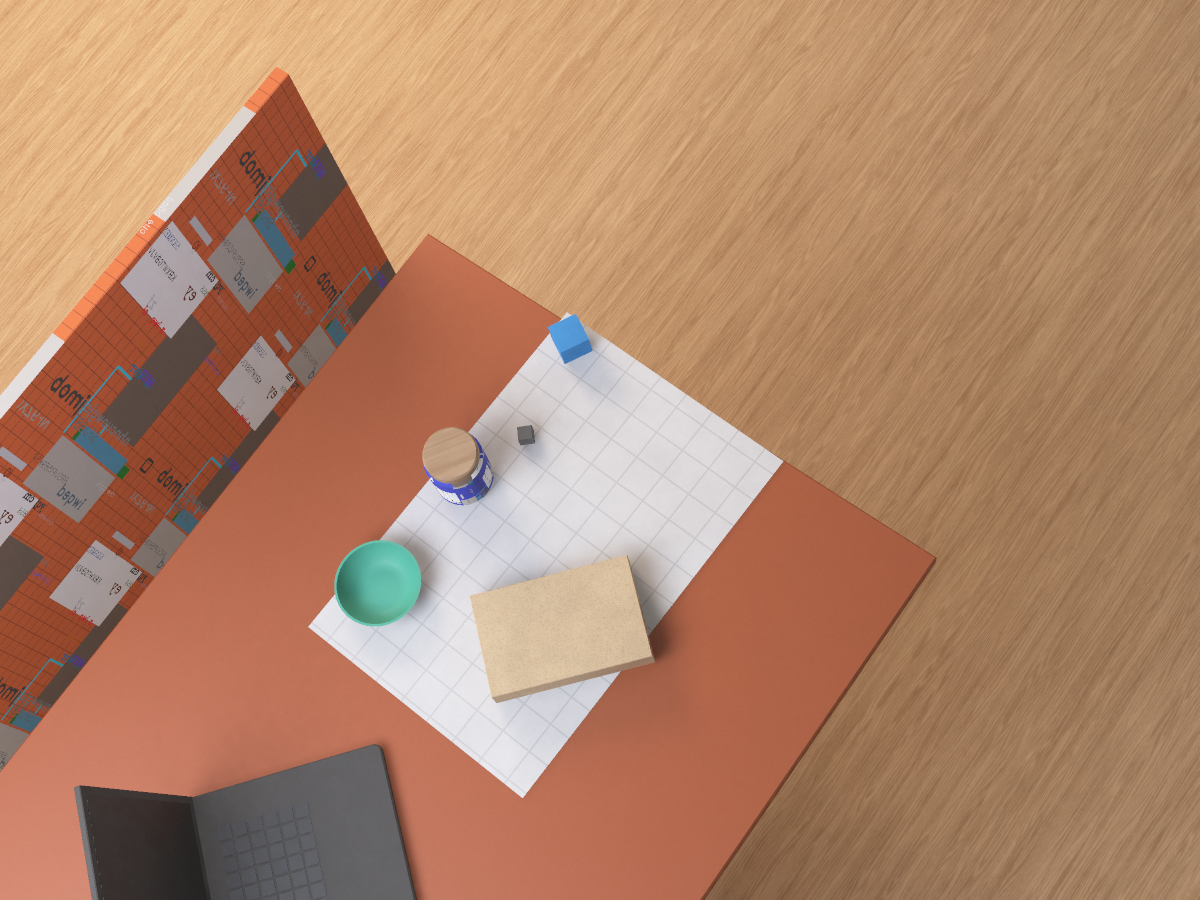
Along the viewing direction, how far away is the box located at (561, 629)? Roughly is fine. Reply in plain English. That's 7 feet.
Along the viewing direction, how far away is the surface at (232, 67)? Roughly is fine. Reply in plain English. That's 11 feet.
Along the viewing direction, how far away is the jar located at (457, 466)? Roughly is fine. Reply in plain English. That's 7 feet.
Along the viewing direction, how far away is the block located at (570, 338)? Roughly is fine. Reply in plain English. That's 7 feet.
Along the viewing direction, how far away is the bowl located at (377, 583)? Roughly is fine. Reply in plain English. That's 7 feet.
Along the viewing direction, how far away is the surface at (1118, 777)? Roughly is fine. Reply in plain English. That's 9 feet.
